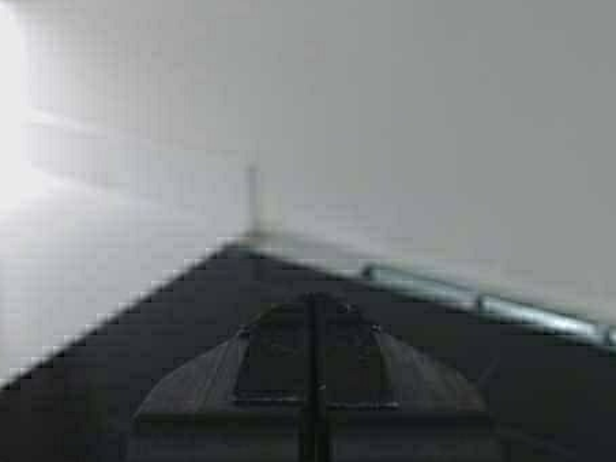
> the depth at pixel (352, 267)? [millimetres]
1057 millimetres.
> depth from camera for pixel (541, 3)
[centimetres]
87.3 centimetres.
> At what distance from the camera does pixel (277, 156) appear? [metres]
1.077 metres.
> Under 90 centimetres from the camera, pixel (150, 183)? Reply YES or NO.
NO.
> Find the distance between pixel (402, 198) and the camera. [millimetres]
1024 millimetres.
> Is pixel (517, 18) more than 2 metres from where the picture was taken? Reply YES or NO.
NO.
